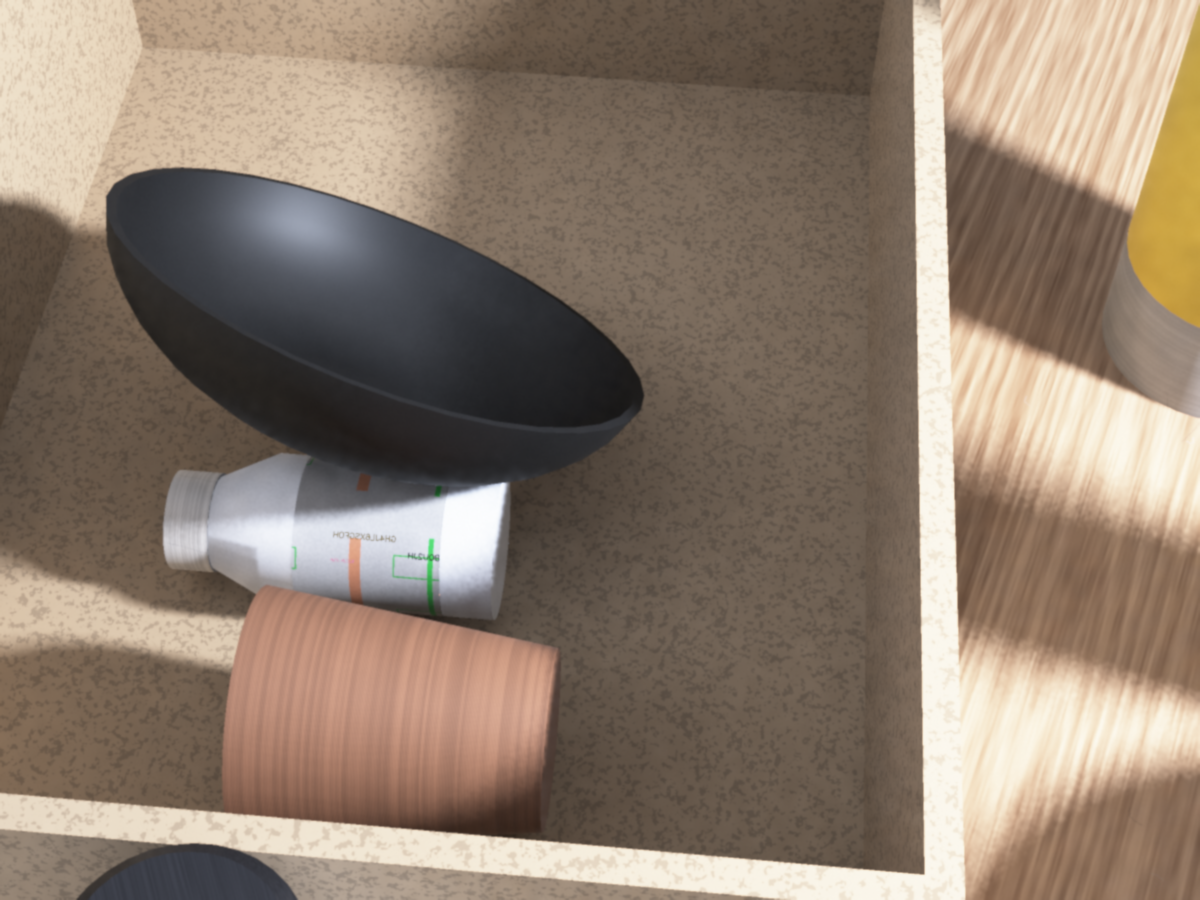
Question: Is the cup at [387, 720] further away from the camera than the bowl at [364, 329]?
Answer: No.

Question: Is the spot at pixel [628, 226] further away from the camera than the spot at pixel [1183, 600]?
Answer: Yes.

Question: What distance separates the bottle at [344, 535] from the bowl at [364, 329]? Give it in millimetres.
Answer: 93 millimetres.

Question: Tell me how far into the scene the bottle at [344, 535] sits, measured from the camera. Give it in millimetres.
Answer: 553 millimetres.

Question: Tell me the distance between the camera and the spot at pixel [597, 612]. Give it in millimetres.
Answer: 585 millimetres.

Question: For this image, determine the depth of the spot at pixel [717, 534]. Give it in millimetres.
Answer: 604 millimetres.

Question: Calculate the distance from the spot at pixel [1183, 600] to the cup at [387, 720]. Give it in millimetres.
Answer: 258 millimetres.

